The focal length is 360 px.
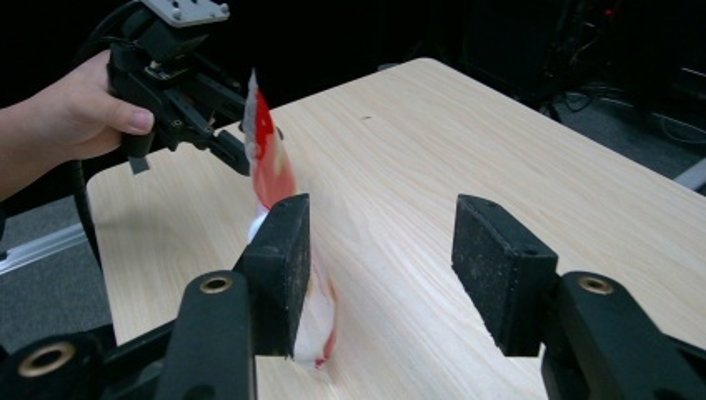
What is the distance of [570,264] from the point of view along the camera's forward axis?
35.4 cm

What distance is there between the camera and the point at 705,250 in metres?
0.360

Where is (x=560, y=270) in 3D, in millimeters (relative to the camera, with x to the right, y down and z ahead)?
(203, 68, 349)

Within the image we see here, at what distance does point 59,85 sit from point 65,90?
1.2 cm

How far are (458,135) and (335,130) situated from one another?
17.3 cm

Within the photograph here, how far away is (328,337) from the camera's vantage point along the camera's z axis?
273 millimetres

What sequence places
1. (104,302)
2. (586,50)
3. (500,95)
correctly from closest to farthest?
(500,95)
(104,302)
(586,50)

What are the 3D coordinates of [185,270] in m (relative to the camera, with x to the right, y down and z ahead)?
(-0.168, 0.071, 0.365)

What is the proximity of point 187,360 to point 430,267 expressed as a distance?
0.325 meters

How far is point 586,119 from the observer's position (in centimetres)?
154.0

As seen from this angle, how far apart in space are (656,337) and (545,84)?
1.762 meters

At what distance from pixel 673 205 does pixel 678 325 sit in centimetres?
16.0

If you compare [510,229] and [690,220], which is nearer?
[510,229]

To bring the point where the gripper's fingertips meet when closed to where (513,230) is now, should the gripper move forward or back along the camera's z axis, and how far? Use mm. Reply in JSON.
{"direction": "back", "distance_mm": 30}

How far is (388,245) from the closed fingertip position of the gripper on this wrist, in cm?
26.9

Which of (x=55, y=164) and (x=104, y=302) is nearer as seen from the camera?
(x=55, y=164)

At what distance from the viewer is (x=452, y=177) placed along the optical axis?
1.458ft

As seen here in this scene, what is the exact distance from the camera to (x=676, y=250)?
1.185 ft

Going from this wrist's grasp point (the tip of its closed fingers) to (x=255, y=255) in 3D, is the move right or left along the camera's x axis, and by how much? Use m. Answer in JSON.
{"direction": "left", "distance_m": 0.028}

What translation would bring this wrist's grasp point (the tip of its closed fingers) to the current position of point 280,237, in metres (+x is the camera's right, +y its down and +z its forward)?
(-0.025, 0.000, -0.033)

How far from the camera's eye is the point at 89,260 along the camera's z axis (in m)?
1.115

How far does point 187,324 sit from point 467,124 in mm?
517

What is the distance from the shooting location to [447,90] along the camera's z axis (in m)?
0.584

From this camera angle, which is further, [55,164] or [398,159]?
[398,159]

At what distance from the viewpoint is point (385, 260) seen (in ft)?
1.194

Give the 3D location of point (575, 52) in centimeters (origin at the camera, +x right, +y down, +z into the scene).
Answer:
(100.5, -66.6, 161.0)

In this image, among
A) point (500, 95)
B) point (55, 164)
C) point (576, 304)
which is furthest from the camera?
point (500, 95)
